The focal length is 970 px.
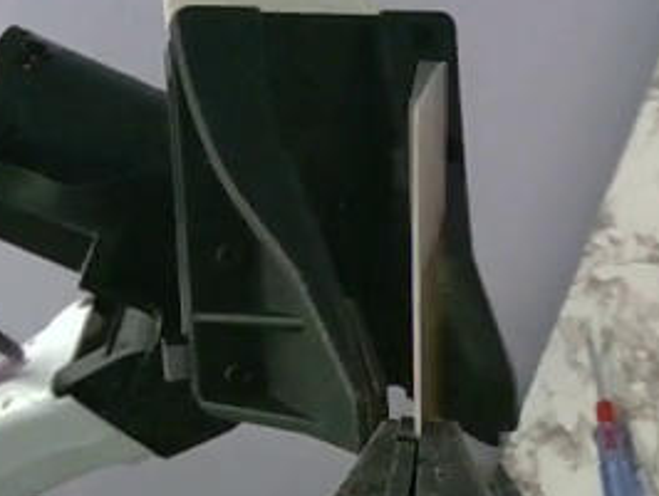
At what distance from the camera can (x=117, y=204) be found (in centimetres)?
33.1

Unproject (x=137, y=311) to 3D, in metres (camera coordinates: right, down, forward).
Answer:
(-0.070, 0.024, 0.372)

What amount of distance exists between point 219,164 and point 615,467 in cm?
46.5

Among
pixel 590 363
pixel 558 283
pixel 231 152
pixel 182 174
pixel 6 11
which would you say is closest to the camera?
pixel 231 152

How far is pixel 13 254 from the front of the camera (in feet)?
2.639

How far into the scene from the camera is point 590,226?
85.7cm

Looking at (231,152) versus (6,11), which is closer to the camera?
(231,152)

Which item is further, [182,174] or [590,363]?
[590,363]

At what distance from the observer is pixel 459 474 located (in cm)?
11.4

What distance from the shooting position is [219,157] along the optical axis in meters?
0.228

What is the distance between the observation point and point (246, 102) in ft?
0.781

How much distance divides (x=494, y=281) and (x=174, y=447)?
1.667 ft

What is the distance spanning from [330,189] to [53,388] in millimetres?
195

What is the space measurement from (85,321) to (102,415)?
40mm

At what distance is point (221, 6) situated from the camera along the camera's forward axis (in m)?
0.266

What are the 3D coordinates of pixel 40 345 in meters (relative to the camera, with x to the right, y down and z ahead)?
(-0.120, 0.042, 0.428)

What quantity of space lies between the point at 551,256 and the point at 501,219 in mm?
58

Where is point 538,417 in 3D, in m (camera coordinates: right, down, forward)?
(0.174, 0.141, 0.788)

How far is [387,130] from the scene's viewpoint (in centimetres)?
25.3

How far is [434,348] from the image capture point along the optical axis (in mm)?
199

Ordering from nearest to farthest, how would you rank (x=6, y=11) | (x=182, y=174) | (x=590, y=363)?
(x=182, y=174), (x=590, y=363), (x=6, y=11)

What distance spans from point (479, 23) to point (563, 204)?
17.3 centimetres

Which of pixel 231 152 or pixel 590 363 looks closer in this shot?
pixel 231 152
